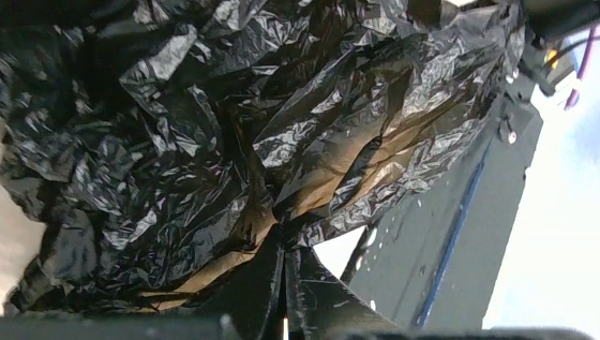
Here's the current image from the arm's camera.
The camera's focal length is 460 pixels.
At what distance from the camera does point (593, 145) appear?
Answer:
477 millimeters
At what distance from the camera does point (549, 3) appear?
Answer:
388 millimeters
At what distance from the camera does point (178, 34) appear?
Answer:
131 millimeters
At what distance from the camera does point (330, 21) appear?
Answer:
137 millimeters
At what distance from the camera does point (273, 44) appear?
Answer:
136 millimeters
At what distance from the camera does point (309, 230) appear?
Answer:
131 millimeters
